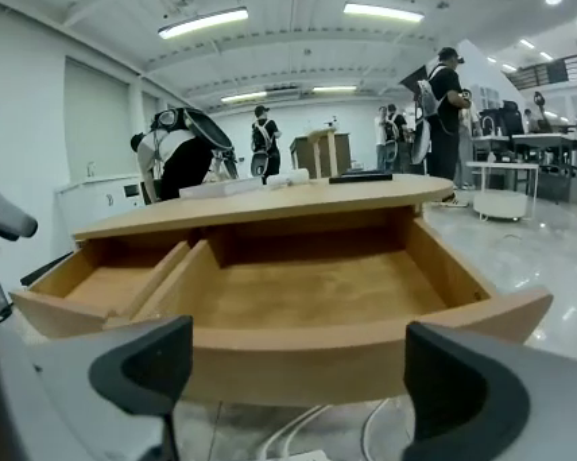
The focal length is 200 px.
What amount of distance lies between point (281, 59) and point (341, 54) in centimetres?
129.2

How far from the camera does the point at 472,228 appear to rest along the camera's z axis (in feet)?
3.709

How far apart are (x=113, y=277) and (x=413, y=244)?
58.3 centimetres

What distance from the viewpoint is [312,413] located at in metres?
0.365

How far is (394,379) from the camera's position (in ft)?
0.417

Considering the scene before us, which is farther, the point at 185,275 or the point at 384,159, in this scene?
the point at 384,159

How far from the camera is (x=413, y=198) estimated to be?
0.251 m

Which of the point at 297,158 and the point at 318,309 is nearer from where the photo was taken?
the point at 318,309

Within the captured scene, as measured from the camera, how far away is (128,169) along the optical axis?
2.980 m

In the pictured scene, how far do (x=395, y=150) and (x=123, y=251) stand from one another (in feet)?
14.856

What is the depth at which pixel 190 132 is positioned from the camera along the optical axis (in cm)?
131.4

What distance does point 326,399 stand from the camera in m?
0.145

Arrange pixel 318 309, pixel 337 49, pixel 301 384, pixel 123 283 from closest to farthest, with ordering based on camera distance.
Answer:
pixel 301 384 → pixel 318 309 → pixel 123 283 → pixel 337 49

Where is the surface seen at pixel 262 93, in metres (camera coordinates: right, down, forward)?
(-0.693, -3.440, 4.536)

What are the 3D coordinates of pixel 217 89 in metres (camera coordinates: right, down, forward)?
(-1.763, -3.417, 4.248)

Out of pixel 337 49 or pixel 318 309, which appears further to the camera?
pixel 337 49

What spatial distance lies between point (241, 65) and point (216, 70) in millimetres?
575

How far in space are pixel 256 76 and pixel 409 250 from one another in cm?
544.1

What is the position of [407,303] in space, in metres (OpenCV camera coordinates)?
(0.141, 0.089, 0.214)

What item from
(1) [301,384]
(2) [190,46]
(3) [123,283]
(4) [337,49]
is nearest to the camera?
(1) [301,384]

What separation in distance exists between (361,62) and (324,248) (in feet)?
17.644

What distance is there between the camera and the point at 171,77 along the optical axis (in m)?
3.374

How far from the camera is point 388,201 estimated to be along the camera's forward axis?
0.254 m
